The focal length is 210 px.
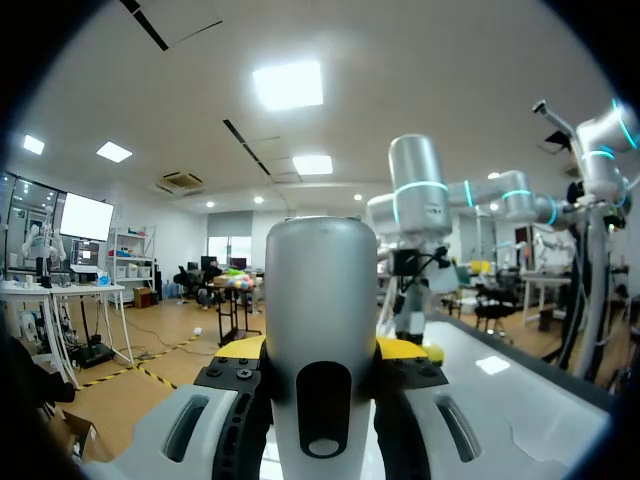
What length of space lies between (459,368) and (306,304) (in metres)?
0.45

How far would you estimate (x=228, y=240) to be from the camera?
5220 millimetres

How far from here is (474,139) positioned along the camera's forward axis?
2.11 meters

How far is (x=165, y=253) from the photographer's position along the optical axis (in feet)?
13.41

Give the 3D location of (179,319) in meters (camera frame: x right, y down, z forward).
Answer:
(-2.386, 1.182, 2.731)

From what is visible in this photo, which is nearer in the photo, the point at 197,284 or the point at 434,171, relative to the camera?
the point at 434,171

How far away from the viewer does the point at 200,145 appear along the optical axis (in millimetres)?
2362

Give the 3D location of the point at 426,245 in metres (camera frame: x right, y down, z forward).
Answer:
(0.155, -0.003, 0.298)

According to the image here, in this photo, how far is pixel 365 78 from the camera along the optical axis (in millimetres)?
1485

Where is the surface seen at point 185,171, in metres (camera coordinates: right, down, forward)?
(-2.514, -1.369, 3.038)

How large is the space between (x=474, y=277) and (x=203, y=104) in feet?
18.24

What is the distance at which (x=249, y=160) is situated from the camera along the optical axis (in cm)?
305.7

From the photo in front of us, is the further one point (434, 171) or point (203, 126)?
point (203, 126)

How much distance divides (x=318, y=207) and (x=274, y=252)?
5.28 meters

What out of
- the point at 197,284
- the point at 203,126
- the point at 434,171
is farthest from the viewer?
the point at 197,284

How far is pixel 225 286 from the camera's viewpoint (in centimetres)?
203.0

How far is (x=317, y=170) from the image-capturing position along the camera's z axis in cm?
351.4

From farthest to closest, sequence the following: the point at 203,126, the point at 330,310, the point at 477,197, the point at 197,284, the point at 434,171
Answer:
the point at 197,284 > the point at 203,126 > the point at 477,197 > the point at 434,171 > the point at 330,310

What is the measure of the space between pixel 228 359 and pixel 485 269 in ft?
17.21

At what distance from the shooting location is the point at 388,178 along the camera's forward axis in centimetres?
379.5

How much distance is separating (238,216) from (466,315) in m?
5.63

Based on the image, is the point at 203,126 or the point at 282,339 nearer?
the point at 282,339

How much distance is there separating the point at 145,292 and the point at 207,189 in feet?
8.48
